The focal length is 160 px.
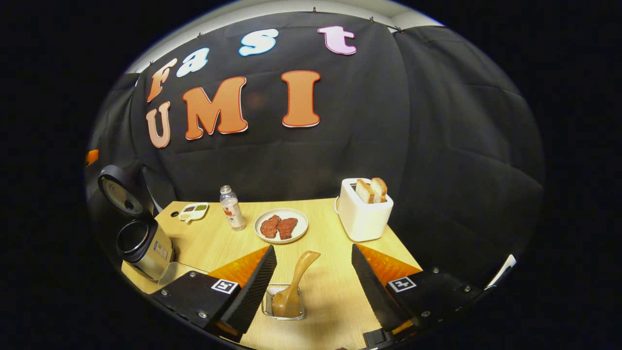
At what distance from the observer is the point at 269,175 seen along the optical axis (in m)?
0.73

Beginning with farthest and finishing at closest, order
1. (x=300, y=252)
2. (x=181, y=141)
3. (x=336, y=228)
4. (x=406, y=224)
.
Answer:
(x=406, y=224), (x=181, y=141), (x=336, y=228), (x=300, y=252)

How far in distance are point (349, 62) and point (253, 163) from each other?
716mm

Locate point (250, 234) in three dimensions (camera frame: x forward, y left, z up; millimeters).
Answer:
(505, 223, -235)

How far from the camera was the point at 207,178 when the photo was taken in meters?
0.71

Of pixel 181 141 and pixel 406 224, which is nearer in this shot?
pixel 181 141

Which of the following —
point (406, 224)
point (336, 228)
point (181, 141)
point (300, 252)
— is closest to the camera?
point (300, 252)

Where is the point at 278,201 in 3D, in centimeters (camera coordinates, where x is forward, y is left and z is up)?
(79.7, 17.5, -13.9)

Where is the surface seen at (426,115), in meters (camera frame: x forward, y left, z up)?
(0.538, -0.542, 0.332)

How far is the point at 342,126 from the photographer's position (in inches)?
25.87

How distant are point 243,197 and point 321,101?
26.06 inches

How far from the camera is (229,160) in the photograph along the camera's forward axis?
2.239 ft

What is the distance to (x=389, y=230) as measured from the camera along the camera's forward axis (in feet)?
1.59

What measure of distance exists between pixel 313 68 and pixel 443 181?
2.648 feet

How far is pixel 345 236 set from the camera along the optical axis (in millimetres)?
485

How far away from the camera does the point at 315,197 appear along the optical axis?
801mm

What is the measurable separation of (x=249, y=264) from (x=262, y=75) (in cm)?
74.1

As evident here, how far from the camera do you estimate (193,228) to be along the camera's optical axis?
0.50 metres

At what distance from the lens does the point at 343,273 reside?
334 mm

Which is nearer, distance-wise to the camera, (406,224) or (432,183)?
(432,183)

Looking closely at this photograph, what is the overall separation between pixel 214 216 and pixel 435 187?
1041 mm

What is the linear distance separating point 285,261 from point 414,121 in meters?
0.87

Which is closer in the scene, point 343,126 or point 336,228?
point 336,228
